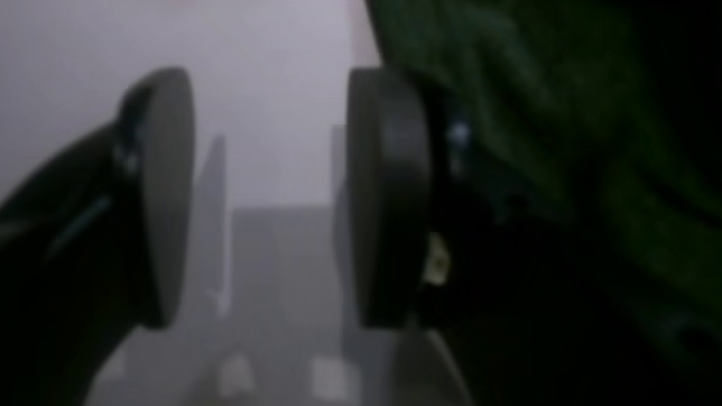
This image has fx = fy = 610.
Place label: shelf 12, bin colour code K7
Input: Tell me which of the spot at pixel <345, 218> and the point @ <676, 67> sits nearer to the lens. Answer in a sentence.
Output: The nearer to the camera, of the spot at pixel <345, 218> and the point @ <676, 67>, is the point @ <676, 67>.
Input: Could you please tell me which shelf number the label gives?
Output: Shelf 12
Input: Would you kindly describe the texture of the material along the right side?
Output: Mottled and fabric-like
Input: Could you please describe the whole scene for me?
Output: Two dark gripper fingers with flat grey pads reach into a dim, blurry view, with a gap between them. Behind them is a pale surface with a greyer area and a few light patches lower down. Dark green, fabric-like material fills the upper right.
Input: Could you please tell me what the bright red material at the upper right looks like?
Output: The material at the upper right is actually dark green, not bright red.
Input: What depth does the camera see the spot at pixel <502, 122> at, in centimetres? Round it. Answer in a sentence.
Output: Measured from the camera, the spot at pixel <502, 122> is 15 centimeters away.
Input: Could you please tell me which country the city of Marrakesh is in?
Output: Marrakesh is in Morocco.
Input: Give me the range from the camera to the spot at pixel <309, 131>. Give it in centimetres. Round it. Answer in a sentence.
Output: The depth of the spot at pixel <309, 131> is 16 centimeters.
